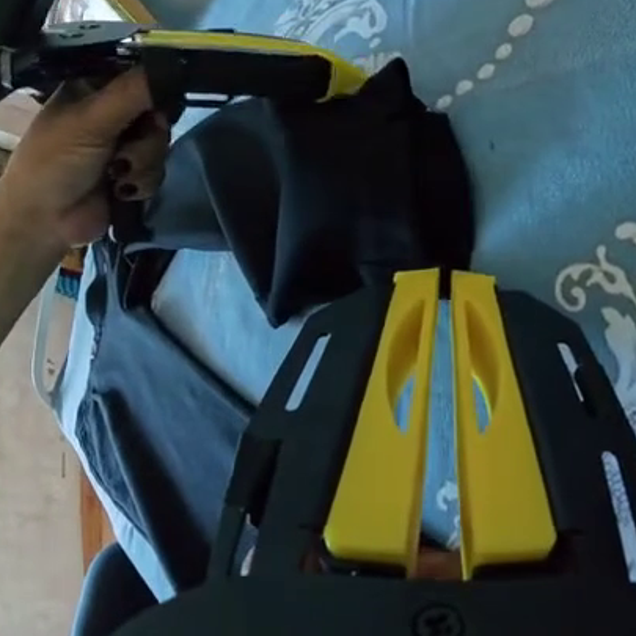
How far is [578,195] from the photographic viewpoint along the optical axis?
0.437ft

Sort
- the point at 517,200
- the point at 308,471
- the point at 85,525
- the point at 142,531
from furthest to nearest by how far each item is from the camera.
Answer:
the point at 85,525 → the point at 142,531 → the point at 517,200 → the point at 308,471

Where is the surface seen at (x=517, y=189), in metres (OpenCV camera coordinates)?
(0.076, -0.051, 0.155)

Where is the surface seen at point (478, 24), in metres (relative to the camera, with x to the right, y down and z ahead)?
(0.075, -0.153, 0.188)

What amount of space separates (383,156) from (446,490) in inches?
5.66

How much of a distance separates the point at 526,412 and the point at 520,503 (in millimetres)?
19

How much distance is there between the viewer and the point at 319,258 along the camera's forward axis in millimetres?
208

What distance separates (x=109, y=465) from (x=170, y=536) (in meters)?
0.251

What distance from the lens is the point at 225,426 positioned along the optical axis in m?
0.312

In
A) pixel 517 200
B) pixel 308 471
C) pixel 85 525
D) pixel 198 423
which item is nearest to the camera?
pixel 308 471

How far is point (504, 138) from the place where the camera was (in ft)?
0.535

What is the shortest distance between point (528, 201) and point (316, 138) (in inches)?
4.16

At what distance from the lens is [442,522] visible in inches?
6.30

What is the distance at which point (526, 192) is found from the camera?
0.151 metres

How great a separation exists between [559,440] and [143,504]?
1.348 feet

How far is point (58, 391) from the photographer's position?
984 mm

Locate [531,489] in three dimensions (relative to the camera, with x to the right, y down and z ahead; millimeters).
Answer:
(33, 28, 63)

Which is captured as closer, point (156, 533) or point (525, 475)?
point (525, 475)

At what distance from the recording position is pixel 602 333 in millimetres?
121

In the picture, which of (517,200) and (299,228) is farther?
(299,228)

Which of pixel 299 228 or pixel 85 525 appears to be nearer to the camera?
pixel 299 228

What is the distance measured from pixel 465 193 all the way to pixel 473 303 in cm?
9.1

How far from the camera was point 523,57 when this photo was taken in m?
0.161
